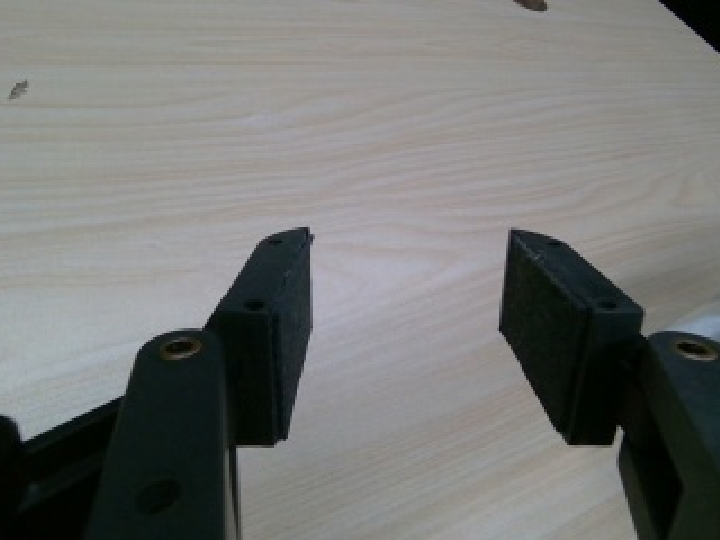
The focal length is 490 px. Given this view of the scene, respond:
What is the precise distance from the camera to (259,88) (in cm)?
29.7

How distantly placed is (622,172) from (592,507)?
0.248 metres

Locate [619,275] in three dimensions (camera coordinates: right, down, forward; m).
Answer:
(0.156, 0.003, 0.287)

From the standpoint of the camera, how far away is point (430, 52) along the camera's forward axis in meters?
0.375

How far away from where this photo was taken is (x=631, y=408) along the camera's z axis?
2.99 inches

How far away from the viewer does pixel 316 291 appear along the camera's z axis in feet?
0.740

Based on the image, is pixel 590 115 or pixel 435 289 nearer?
pixel 435 289

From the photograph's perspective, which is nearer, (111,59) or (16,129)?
(16,129)

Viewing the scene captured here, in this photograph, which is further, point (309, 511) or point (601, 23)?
point (601, 23)

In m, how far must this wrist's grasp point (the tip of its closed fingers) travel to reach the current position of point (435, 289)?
0.136

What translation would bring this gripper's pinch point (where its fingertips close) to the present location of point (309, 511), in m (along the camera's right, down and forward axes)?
(-0.032, 0.084, 0.062)

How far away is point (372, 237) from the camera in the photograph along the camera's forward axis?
25.3 centimetres

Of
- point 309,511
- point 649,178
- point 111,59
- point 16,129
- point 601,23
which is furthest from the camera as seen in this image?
point 601,23

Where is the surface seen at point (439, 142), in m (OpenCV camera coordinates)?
(0.052, -0.082, 0.314)

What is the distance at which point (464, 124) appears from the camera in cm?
33.3

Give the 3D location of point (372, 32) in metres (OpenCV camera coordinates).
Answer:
(0.010, -0.180, 0.369)

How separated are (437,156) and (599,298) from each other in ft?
0.779

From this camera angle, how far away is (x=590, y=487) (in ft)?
0.674

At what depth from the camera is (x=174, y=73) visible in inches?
11.23

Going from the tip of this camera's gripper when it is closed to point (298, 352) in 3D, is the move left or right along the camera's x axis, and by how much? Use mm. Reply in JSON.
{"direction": "left", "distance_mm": 26}

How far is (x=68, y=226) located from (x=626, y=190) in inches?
13.47

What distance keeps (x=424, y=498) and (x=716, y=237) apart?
0.298 metres

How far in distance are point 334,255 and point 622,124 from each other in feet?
0.973

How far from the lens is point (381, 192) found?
274 millimetres

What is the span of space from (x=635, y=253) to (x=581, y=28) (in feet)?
0.983

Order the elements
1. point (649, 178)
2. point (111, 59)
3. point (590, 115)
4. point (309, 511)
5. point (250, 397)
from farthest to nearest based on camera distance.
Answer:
point (590, 115) → point (649, 178) → point (111, 59) → point (309, 511) → point (250, 397)

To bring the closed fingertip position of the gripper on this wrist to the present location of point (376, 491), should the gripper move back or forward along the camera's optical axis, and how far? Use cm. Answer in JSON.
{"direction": "forward", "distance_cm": 7.2}
